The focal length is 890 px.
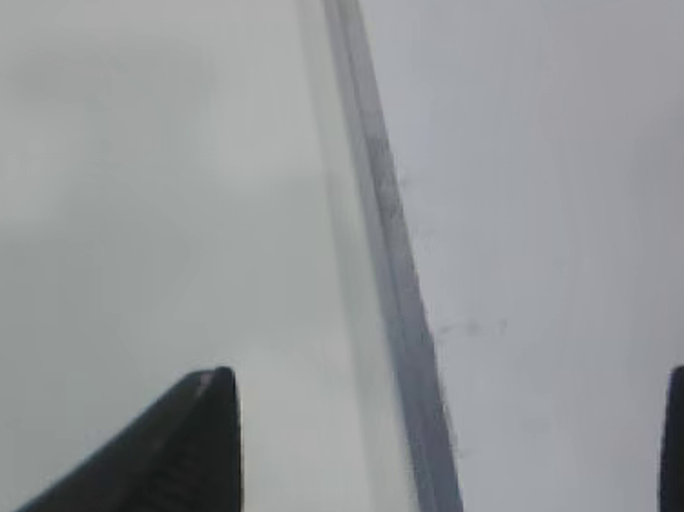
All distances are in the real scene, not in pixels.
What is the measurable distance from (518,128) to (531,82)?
0.031 metres

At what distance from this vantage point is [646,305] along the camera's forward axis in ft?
1.272

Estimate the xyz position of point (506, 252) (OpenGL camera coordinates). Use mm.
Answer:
(74, 1, -401)

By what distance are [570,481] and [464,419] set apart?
0.048 meters

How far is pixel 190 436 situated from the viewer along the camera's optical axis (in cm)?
10.2

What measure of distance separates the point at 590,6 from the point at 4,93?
0.302 m

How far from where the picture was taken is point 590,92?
443mm

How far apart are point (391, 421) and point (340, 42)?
0.660 ft

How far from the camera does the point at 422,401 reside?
371mm

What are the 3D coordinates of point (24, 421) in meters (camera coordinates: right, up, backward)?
(-0.123, -0.064, -0.373)

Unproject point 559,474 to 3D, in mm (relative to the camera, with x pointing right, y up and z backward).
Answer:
(86, -86, -355)

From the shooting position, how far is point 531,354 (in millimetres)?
378

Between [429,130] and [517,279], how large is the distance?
89 mm

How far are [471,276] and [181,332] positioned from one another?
0.414 ft

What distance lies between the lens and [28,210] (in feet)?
1.372

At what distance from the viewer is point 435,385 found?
0.373 meters

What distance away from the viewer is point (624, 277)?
394mm

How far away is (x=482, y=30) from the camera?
1.519ft
